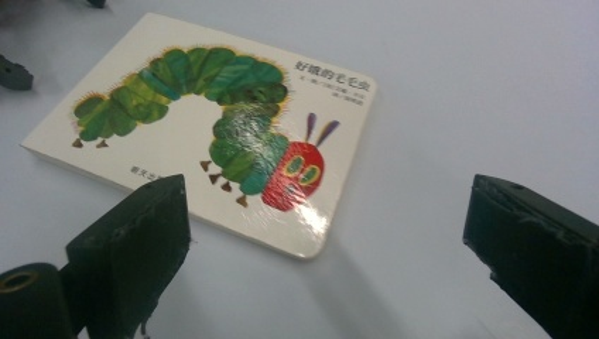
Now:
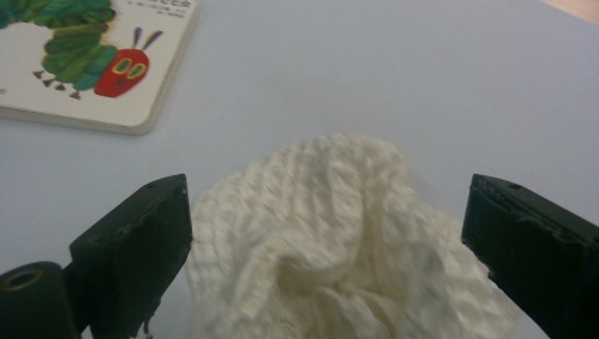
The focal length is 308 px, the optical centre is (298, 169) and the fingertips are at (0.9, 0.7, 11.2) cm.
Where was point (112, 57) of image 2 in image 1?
[283, 151]
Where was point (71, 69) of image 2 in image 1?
[238, 163]
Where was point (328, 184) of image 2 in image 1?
out of view
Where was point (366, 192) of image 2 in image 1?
out of view
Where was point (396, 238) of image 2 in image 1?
out of view
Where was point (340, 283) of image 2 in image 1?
out of view
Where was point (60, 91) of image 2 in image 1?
[226, 192]
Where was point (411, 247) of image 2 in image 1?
out of view
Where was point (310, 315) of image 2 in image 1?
out of view
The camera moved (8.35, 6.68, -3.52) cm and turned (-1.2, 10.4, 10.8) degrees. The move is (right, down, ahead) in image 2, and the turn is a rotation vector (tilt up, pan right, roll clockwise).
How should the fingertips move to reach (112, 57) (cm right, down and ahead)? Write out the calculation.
In image 1: (283, 151)
Lens distortion: small
Without the rotation = (283, 151) rotated by (1.2, -10.4, -10.8) degrees = (222, 153)
Shift in x = 222 − 112 = 110 px
Pixels from centre = 222 − 298 = -76 px
Depth = (focal length × move right − pixels from centre × move ahead) / shift = (308 × 8.35 − (-76) × (-3.52)) / 110 = (2571.8 − 267.52) / 110 = 2304.28 / 110 = 20.9 cm
Right of the camera ≈ -12.8 cm
Down from the camera ≈ -7.7 cm
Offset = (right, down, depth) − fingertips = (-12.8, -7.7, 20.9) − (0.9, 0.7, 11.2) = (-13.7, -8.4, 9.7) cm
If I closed now, would that point be between the fingertips? no
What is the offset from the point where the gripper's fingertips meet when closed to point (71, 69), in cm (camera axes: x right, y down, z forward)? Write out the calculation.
In image 1: (238, 163)
Lens distortion: small
Without the rotation = (238, 163) rotated by (1.2, -10.4, -10.8) degrees = (177, 173)
Shift in x = 177 − 71 = 106 px
Pixels from centre = 177 − 298 = -121 px
Depth = (focal length × move right − pixels from centre × move ahead) / shift = (308 × 8.35 − (-121) × (-3.52)) / 106 = (2571.8 − 425.92) / 106 = 2145.88 / 106 = 20.2 cm
Right of the camera ≈ -15.1 cm
Down from the camera ≈ -6.6 cm
Offset = (right, down, depth) − fingertips = (-15.1, -6.6, 20.2) − (0.9, 0.7, 11.2) = (-16.0, -7.3, 9.0) cm
If I closed now, would that point be between the fingertips? no
